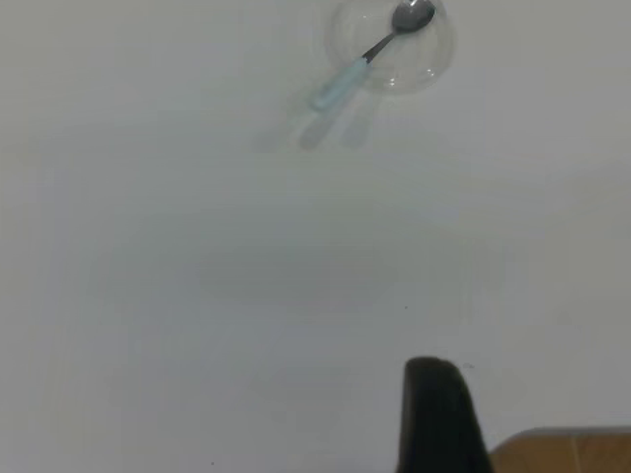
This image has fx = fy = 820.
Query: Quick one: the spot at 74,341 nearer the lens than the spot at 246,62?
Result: yes
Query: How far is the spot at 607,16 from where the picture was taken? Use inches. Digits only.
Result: 23.2
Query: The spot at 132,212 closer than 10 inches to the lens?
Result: no
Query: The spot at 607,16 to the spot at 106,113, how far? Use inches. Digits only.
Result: 13.9
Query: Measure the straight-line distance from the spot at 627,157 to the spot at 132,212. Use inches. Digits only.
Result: 12.6
